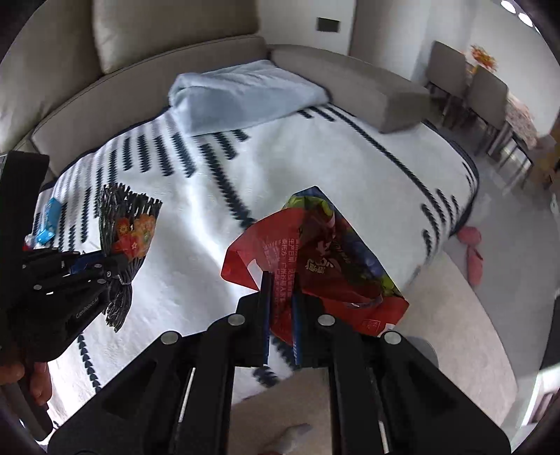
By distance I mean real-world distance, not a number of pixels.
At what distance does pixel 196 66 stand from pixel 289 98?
0.361m

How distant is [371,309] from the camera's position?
12.0cm

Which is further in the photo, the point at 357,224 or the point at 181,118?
the point at 181,118

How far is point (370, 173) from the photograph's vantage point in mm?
407

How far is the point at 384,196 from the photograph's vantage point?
1.243ft

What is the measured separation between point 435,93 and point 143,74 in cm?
289.0

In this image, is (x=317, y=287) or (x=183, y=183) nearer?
(x=317, y=287)

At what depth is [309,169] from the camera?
0.403 metres

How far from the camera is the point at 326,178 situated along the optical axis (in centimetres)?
39.3

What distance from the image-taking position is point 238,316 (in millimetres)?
80

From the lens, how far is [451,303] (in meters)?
0.668

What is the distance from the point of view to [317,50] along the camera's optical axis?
2.097ft

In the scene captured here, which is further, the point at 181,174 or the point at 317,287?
the point at 181,174

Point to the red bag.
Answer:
(315, 259)

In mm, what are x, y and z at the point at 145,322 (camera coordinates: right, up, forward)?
(-190, -138, 242)

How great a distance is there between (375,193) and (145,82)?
0.728m

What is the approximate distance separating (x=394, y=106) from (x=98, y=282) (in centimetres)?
61.0

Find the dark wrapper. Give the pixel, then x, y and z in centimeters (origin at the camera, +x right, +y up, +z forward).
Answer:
(130, 224), at (-14.1, 0.1, 16.9)

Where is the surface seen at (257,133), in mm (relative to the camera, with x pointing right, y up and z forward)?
(-51, 208, 457)
